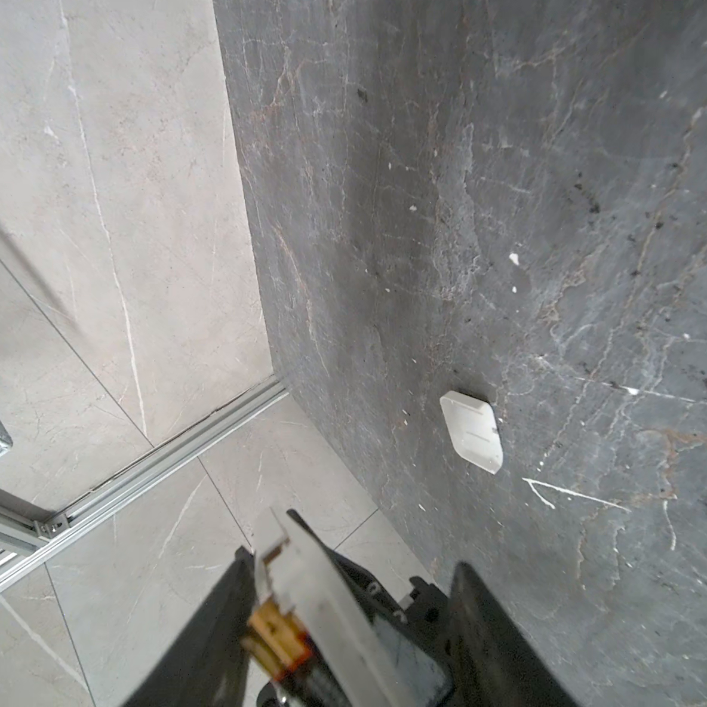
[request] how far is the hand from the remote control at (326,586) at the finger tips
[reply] 2.7 centimeters
